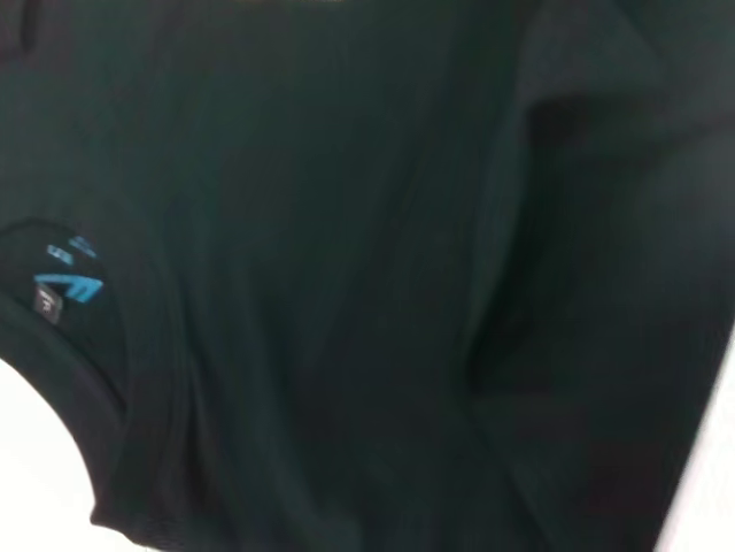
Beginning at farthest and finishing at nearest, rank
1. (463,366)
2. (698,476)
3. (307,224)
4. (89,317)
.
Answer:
(89,317), (307,224), (463,366), (698,476)

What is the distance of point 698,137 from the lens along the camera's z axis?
201 mm

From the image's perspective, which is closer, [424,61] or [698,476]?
[698,476]

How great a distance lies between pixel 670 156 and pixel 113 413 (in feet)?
0.722

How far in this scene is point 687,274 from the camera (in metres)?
0.197

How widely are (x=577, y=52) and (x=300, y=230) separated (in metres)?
0.110

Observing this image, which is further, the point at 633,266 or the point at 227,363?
the point at 227,363

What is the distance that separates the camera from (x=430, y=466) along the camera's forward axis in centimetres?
21.9

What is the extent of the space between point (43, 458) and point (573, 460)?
0.211 meters

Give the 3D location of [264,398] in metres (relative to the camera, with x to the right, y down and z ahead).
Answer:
(-0.039, 0.043, 0.249)

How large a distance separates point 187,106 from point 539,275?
163 mm

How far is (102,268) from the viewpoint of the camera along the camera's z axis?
0.294 m

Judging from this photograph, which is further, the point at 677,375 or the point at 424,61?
the point at 424,61

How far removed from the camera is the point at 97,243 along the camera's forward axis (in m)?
0.297

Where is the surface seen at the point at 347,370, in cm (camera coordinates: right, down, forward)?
(-0.9, 3.2, 23.7)

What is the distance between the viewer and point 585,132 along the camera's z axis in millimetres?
213

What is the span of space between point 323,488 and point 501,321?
0.082m

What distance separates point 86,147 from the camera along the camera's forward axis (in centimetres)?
31.0

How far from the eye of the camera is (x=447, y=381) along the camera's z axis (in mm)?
221

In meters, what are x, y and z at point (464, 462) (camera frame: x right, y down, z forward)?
(0.028, 0.057, 0.215)

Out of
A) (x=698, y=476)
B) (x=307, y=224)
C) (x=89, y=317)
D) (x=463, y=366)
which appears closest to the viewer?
(x=698, y=476)

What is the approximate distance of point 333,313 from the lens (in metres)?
0.243

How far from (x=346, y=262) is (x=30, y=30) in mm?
219
